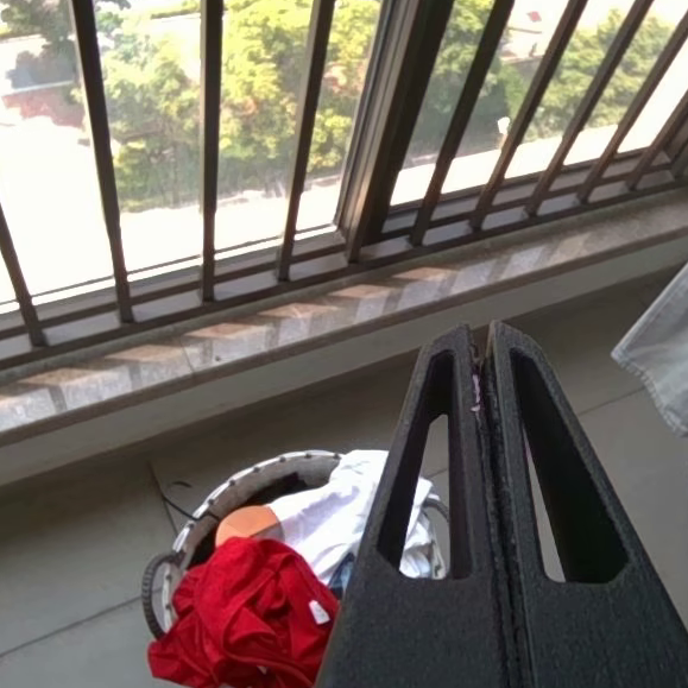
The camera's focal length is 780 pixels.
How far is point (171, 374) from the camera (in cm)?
124.9
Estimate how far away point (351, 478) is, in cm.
113.8
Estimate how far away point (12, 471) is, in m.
1.258
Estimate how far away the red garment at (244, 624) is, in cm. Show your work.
Actual span ≈ 18.2 cm
Edges: (225, 684), (271, 541)
Apparent span = √((271 − 225)² + (684 − 541)²) = 150 px
Depth = focal length × actual span ÷ apparent span = 780 × 18.2 ÷ 150 = 94.6 cm
